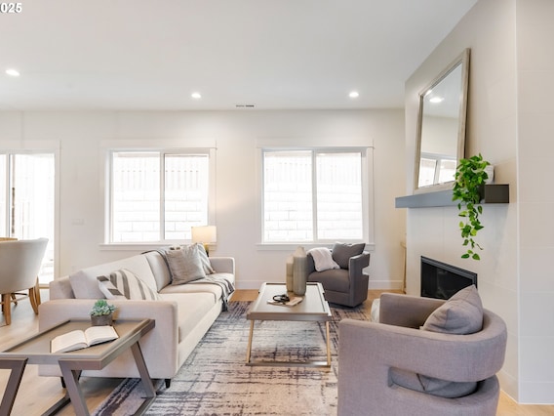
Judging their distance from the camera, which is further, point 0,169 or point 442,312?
point 0,169

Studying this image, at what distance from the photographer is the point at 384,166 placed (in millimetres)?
4664

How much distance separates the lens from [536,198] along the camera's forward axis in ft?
5.98

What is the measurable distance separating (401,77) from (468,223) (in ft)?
7.12

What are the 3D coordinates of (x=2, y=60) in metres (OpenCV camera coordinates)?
(-2.91, -1.57, 3.33)

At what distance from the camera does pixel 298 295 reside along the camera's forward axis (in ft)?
9.13

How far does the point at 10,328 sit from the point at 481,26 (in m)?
5.27

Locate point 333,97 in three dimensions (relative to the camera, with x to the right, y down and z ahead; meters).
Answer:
(0.80, -1.56, 4.21)

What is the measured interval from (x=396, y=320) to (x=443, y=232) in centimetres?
131

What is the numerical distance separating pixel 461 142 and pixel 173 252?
304 centimetres

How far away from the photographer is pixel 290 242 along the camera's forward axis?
15.7 ft

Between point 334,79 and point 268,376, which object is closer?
point 268,376

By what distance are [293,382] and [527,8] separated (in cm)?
293

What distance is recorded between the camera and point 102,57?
10.6 ft

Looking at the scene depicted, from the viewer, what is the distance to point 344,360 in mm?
1355

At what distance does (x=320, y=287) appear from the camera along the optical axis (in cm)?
311

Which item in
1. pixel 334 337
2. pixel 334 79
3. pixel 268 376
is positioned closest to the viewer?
pixel 268 376

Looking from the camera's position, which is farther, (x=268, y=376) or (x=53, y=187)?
(x=53, y=187)

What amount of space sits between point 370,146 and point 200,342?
360cm

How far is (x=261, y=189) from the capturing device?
482 centimetres

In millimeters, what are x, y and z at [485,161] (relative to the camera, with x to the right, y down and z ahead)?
(1420, -316, 1986)

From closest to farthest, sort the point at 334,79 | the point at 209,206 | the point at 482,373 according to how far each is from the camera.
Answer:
1. the point at 482,373
2. the point at 334,79
3. the point at 209,206

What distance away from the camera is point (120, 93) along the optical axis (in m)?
4.18
